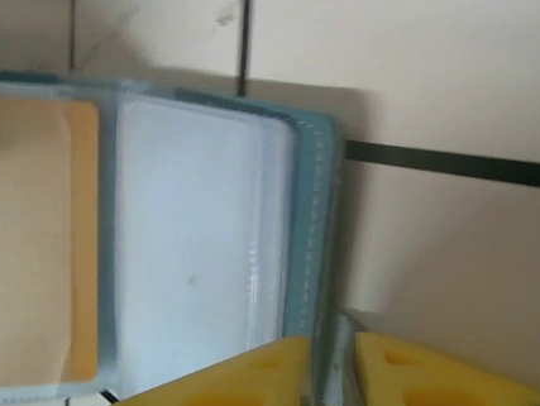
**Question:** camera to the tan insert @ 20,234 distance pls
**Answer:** 14.9 centimeters

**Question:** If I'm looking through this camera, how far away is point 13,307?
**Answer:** 15.4 centimeters

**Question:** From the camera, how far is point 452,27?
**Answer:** 8.4 centimeters

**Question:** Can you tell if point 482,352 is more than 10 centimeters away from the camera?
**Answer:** no

